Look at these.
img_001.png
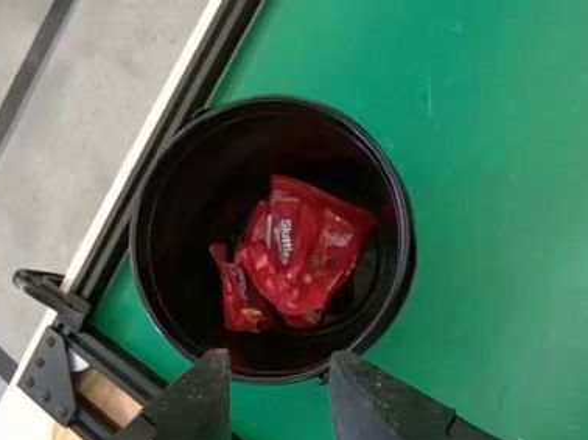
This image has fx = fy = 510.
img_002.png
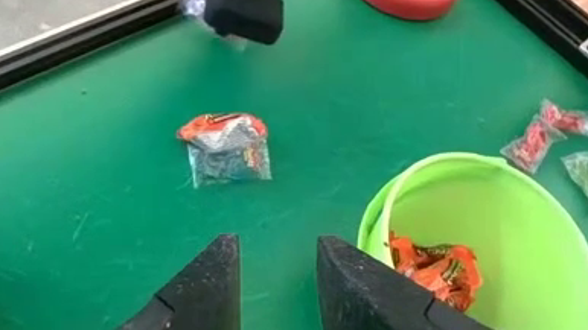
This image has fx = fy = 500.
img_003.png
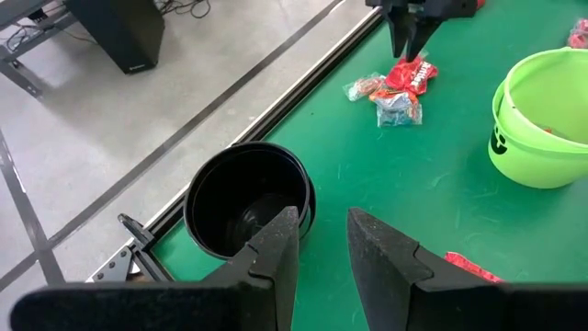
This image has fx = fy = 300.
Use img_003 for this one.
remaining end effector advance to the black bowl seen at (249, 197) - 302 mm.
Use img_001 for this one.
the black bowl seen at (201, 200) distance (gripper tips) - 224 mm.
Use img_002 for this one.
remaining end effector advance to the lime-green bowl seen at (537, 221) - 215 mm.
